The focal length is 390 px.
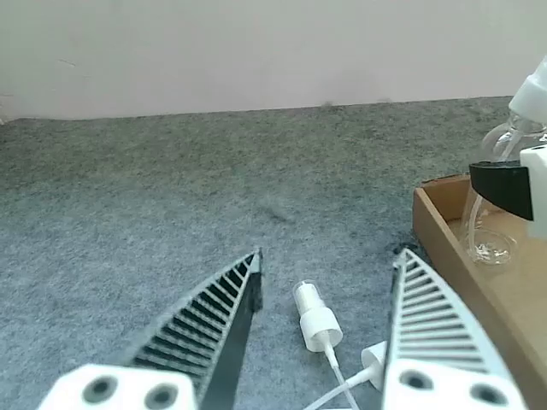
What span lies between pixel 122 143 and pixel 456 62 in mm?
382

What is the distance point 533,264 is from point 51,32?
53.3 cm

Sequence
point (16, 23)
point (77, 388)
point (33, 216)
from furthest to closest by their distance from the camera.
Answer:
point (16, 23)
point (33, 216)
point (77, 388)

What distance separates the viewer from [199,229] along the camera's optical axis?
32.9 centimetres

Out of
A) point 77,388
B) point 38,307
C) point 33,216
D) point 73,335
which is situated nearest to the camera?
point 77,388

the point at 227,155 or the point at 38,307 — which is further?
the point at 227,155

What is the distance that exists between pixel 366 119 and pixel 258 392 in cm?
30.7

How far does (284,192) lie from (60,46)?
0.34m

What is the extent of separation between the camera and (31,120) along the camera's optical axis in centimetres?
53.3

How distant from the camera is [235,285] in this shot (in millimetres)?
115

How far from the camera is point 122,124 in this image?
0.49m

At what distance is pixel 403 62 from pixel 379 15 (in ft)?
0.18

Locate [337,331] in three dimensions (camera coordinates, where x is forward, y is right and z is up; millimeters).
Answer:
(225, 37, -74)

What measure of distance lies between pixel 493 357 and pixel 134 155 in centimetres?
41.4

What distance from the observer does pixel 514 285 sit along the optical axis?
0.814ft

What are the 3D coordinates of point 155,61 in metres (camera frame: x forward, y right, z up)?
(0.457, -0.139, 0.168)

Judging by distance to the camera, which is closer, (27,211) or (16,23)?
(27,211)

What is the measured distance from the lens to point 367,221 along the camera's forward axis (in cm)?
30.9

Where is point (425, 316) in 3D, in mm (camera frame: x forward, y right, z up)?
(93, 37, -27)

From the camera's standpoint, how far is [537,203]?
181 mm

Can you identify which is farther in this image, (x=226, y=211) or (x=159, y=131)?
(x=159, y=131)

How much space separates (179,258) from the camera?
306 millimetres

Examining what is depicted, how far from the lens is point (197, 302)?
105mm
